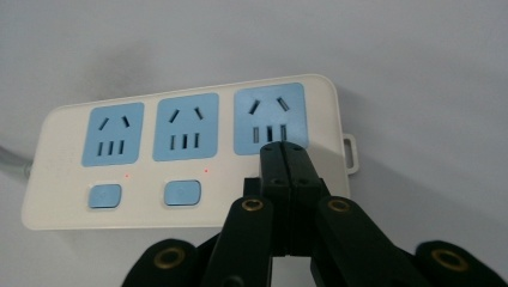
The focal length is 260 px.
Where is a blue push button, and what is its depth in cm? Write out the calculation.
Position in the image: (182, 191)
Edge pixels: (182, 181), (182, 205)
Size in the image = 205 - 181 = 24 px
Real size ≈ 1.1 cm
Depth = focal length * real size / size in the image = 260 * 1.1 / 24 = 11.9 cm
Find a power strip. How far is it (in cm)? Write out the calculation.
Position in the image: (145, 160)
Edge pixels: (172, 92), (189, 227)
Size in the image = sqrt((189 - 172)^2 + (227 - 92)^2) = 136 px
Real size ≈ 6.9 cm
Depth = focal length * real size / size in the image = 260 * 6.9 / 136 = 13.2 cm
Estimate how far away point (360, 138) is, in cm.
13.9
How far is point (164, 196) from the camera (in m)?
0.121
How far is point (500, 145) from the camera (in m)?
0.124
